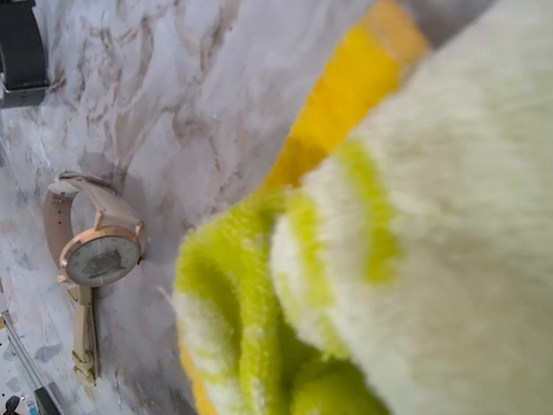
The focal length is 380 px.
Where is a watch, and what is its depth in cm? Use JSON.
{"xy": [98, 254], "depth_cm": 16.3}
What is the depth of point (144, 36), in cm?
13.9
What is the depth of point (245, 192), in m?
0.12
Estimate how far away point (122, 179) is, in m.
0.18
